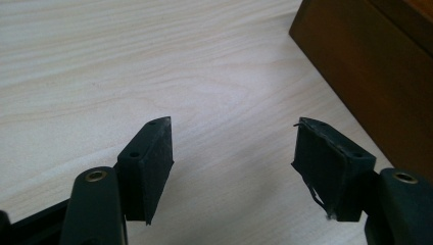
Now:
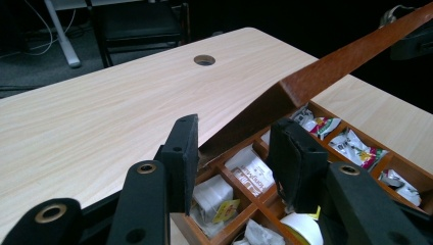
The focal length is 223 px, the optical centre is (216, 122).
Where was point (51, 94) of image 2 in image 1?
out of view
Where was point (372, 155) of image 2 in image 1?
out of view
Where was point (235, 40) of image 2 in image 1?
out of view
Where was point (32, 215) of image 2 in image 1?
on the gripper
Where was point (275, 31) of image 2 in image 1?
out of view
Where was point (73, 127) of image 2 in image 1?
out of view
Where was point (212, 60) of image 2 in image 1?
out of view
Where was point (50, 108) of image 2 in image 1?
out of view
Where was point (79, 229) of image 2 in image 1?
on the gripper
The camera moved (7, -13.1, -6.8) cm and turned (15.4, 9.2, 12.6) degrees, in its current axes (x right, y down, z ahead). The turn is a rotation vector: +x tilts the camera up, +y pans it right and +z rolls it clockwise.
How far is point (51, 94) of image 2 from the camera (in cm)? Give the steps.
Match in image 1: out of view, so can't triangulate
Depth by eye ≈ 38.1 cm
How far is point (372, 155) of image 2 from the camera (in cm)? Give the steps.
Match in image 1: out of view, so can't triangulate
Depth by eye ≈ 28.8 cm
